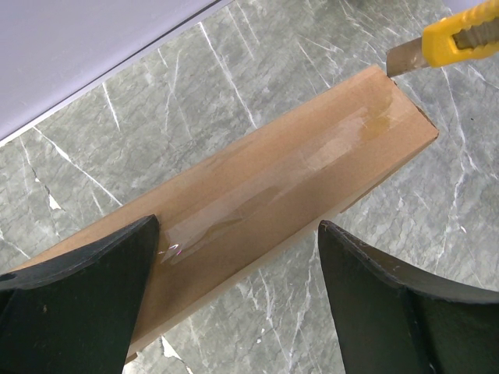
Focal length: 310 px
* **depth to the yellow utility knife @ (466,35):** 14.1 centimeters
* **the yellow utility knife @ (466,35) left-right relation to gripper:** right
